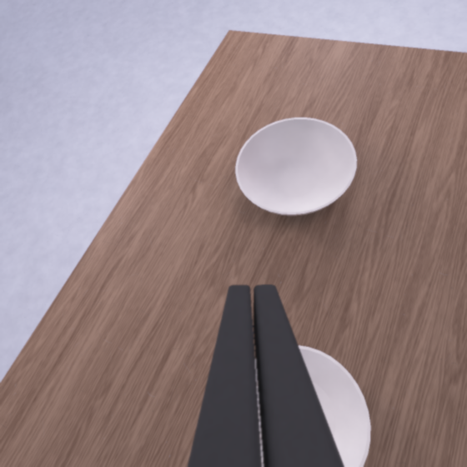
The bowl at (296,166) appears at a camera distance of 19.9 inches.
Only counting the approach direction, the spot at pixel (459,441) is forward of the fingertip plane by 3.7 inches.
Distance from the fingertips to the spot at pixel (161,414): 14.1 inches.
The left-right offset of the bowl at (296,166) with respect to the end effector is 3.5 inches right.
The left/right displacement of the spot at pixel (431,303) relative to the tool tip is 8.7 inches right.
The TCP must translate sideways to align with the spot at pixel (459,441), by 8.4 inches right.
